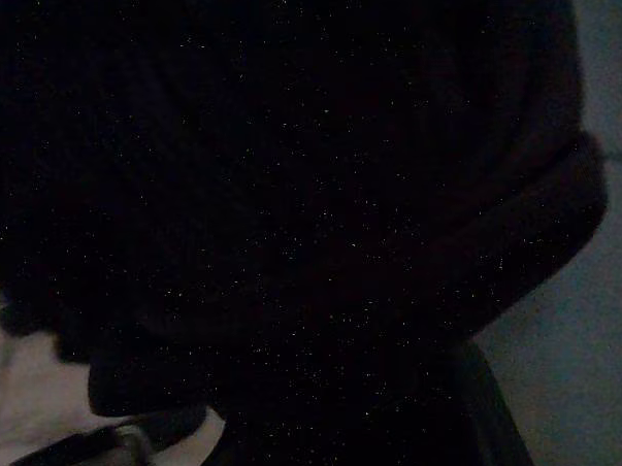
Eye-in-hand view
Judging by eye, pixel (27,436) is 567 mm from the camera.
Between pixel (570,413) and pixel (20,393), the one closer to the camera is pixel (570,413).
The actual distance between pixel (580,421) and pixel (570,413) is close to 7 mm.
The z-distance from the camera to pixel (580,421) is 306 mm.
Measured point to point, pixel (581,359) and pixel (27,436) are 670 mm apart.
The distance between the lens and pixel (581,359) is 318 mm.
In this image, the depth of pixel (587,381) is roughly 312 mm.
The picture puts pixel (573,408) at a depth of 311 mm.
